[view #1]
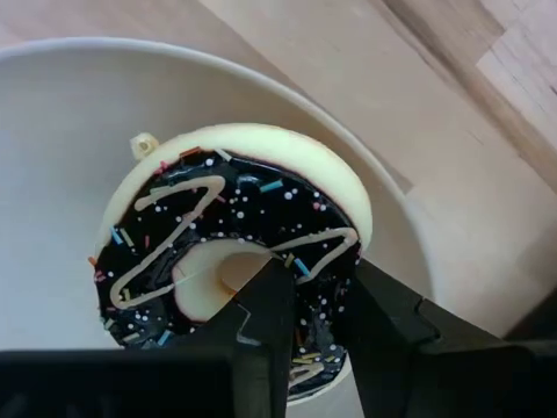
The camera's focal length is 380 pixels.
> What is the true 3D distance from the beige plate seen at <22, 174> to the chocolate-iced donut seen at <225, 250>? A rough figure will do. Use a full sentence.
Measured point to point, the beige plate seen at <22, 174> and the chocolate-iced donut seen at <225, 250> are 79 mm apart.
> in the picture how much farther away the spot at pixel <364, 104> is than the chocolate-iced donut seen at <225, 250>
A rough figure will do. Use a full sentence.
The depth of the spot at pixel <364, 104> exceeds that of the chocolate-iced donut seen at <225, 250> by 38 mm.
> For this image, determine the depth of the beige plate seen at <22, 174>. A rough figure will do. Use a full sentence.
The estimated depth of the beige plate seen at <22, 174> from the camera is 123 mm.
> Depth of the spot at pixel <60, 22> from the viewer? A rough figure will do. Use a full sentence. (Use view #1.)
Relative to the camera, the spot at pixel <60, 22> sits at a depth of 120 mm.
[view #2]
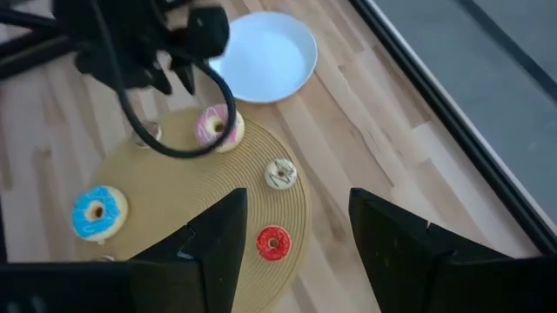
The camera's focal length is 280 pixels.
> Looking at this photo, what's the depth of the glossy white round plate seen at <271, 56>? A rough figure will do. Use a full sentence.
The glossy white round plate seen at <271, 56> has a depth from the camera of 532 mm.
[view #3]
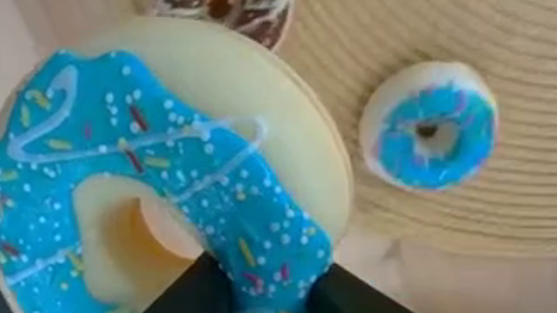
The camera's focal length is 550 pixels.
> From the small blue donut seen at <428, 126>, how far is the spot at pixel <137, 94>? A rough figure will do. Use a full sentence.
The 3D distance between the small blue donut seen at <428, 126> and the spot at pixel <137, 94> comes to 146 mm.
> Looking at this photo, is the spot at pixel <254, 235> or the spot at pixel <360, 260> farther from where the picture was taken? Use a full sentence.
Comparing how far the spot at pixel <254, 235> and the spot at pixel <360, 260> are from the camera, the farther is the spot at pixel <360, 260>.
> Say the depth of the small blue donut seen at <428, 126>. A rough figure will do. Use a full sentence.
Along the camera's viewing axis, the small blue donut seen at <428, 126> is 213 mm out.
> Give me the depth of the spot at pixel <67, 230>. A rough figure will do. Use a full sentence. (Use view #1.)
Measured from the camera, the spot at pixel <67, 230> is 132 mm away.
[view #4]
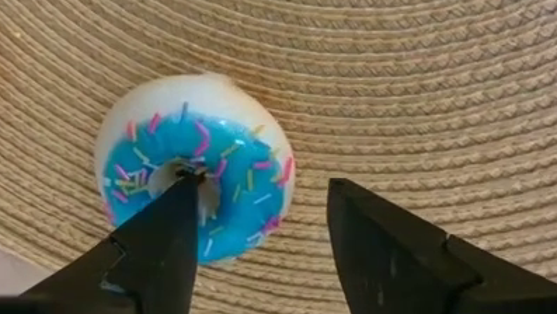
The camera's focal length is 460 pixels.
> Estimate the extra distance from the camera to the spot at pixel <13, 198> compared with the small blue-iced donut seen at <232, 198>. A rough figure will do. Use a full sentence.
The depth gap between the small blue-iced donut seen at <232, 198> and the farther spot at pixel <13, 198> is 22 mm.
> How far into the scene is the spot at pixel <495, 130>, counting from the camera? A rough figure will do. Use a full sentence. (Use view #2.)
From where the picture was taken, the spot at pixel <495, 130> is about 1346 mm away.
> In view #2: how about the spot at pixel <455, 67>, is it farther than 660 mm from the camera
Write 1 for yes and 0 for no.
1
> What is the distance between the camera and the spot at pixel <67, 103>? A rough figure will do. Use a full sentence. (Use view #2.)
The spot at pixel <67, 103> appears at a camera distance of 531 mm.
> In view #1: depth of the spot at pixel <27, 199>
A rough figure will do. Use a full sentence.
From where the picture was taken, the spot at pixel <27, 199> is about 127 mm away.
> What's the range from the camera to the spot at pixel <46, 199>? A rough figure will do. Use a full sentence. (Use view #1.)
The distance from the camera to the spot at pixel <46, 199> is 128 mm.
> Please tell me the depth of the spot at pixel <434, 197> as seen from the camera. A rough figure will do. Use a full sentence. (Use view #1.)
The distance between the lens and the spot at pixel <434, 197> is 143 mm.
